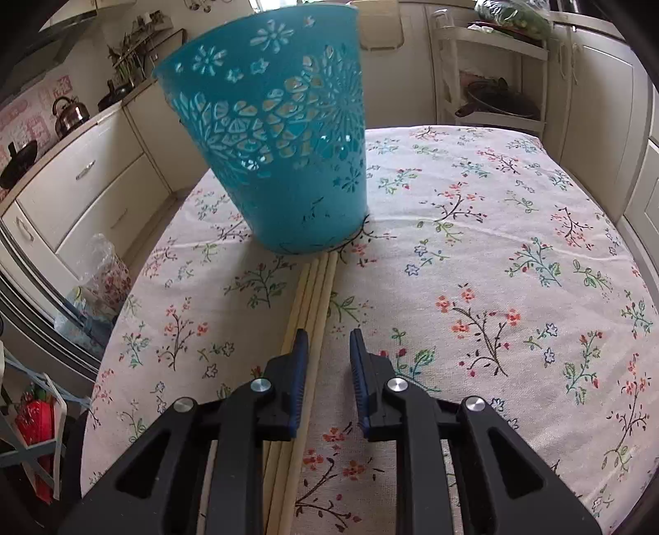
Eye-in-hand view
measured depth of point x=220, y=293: 18 cm.
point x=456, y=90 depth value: 55 cm.
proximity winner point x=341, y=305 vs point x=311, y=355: Point x=311, y=355.
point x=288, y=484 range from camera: 9 cm.
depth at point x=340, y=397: 12 cm.
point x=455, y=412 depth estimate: 7 cm.
